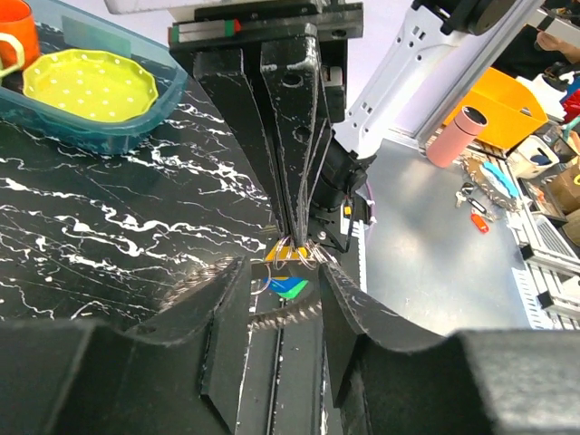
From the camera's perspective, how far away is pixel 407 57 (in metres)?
0.423

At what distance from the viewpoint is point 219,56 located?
142 millimetres

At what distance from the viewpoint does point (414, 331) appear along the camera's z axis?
7.4cm

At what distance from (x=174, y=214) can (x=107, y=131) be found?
0.482ft

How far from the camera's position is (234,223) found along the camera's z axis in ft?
1.836

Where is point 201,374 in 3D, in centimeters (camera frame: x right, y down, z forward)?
(-1.9, 3.3, 7.5)

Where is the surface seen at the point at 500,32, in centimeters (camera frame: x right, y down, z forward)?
(40.9, -36.9, 68.2)

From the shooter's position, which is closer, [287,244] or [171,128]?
[287,244]

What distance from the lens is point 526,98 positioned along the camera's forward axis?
0.993 metres

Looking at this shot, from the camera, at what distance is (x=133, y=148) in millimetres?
578

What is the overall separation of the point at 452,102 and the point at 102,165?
729 mm

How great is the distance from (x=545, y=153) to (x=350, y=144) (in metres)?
2.930

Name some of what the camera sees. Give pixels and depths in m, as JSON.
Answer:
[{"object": "keys", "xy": [288, 276], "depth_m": 0.218}]

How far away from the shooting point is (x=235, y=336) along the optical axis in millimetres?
115

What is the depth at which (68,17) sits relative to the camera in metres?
0.612

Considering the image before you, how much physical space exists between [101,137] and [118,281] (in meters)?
0.222

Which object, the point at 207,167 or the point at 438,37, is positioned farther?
the point at 207,167

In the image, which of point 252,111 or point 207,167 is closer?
point 252,111
